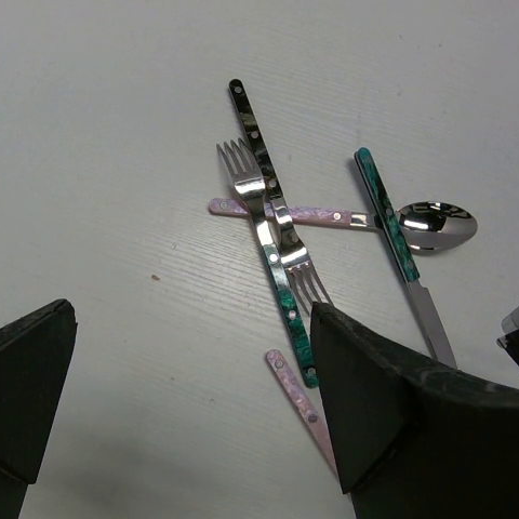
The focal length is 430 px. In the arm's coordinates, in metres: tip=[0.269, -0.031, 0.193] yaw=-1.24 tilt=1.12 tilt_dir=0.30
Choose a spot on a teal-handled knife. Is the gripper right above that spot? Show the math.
Teal-handled knife: pixel (426, 313)
Spot straight below the gripper: (184, 341)
Offset right in the picture ≈ 0.190 m
Offset up in the picture ≈ 0.023 m
Picture right, in the arm's axes = (cos(yaw), sin(yaw)) = (cos(-1.24), sin(-1.24)) = (0.325, -0.946)
Picture up, in the arm's axes = (-sin(yaw), cos(yaw)) = (0.946, 0.325)
Move = offset right * picture right + offset up * picture up = 0.190 * (0.325, -0.946) + 0.023 * (0.946, 0.325) = (0.084, -0.172) m
New position = tip + move = (0.269, -0.031) + (0.084, -0.172) = (0.353, -0.203) m
Distance to move = sqrt(0.084^2 + (-0.172)^2) = 0.191 m
Lined up (within 0.02 m)? 0.191 >= 0.02, so no
